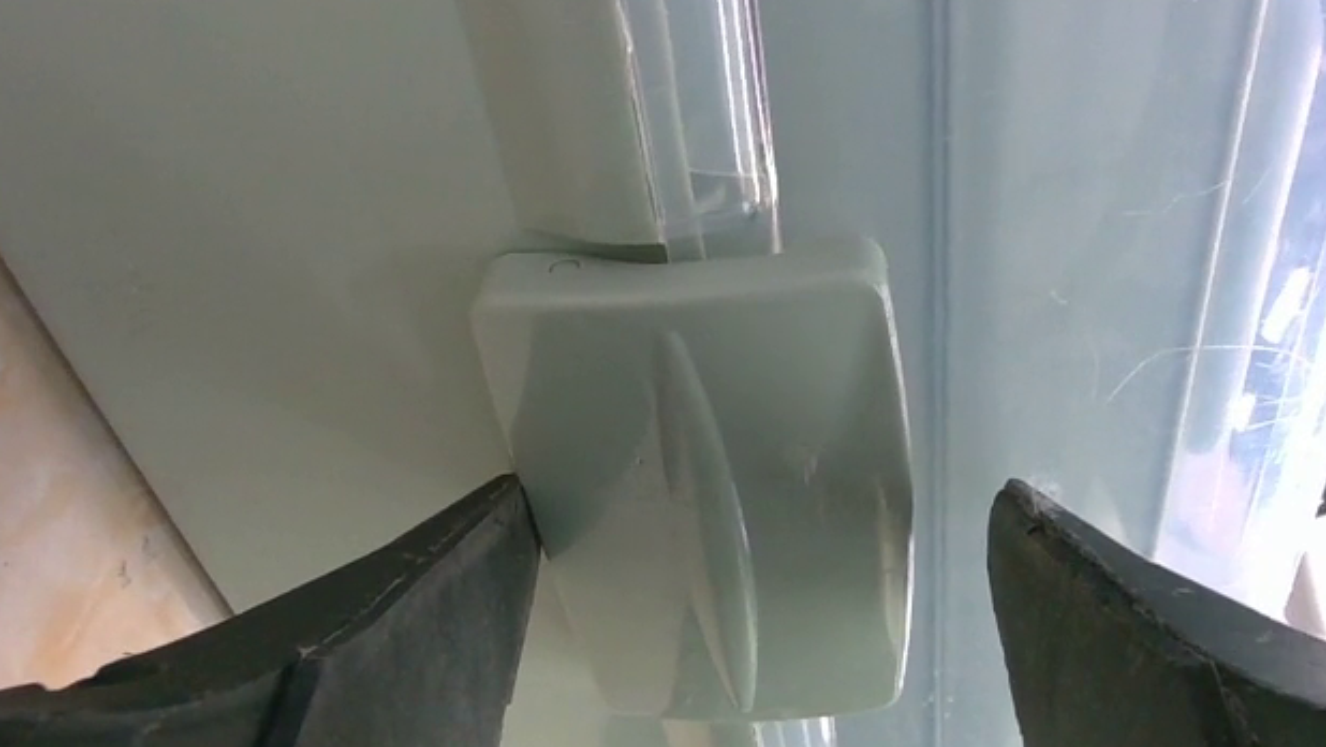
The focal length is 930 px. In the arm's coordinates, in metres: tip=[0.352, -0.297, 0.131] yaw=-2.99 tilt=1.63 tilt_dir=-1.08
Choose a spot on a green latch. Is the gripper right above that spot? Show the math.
Green latch: pixel (713, 477)
Where the gripper would land: (93, 588)
Gap right in the picture ≈ -0.015 m (as if seen from straight overhead; perspective puts the point's pixel right of the landing spot)
Gap up in the picture ≈ -0.013 m (as if seen from straight overhead; perspective puts the point's pixel above the landing spot)
Picture right, in the arm's axes = (cos(yaw), sin(yaw)) = (cos(-2.99), sin(-2.99)) = (-0.989, -0.151)
Picture up, in the arm's axes = (-sin(yaw), cos(yaw)) = (0.151, -0.989)
Move = gap right * picture right + gap up * picture up = -0.015 * (-0.989, -0.151) + (-0.013) * (0.151, -0.989) = (0.013, 0.015) m
New position = tip + move = (0.352, -0.297) + (0.013, 0.015) = (0.365, -0.282) m
Distance to move = sqrt(0.013^2 + 0.015^2) = 0.01985 m
Lined up (within 0.02 m)? 0.01985 < 0.02, so yes
